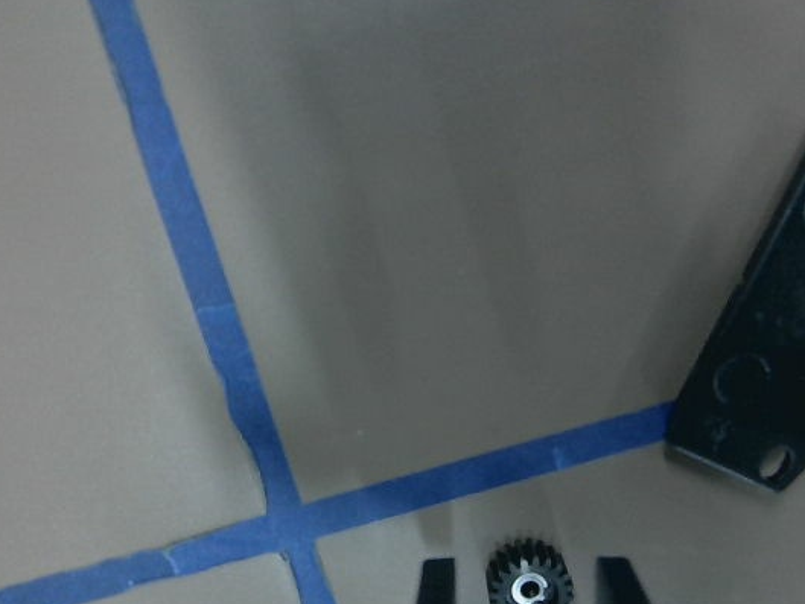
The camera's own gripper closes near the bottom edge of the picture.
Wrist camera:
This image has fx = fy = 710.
In a straight line, how far is the small black toothed bearing gear seen at 530,581 from the fingertips? No need to be exact.
About 31 mm.

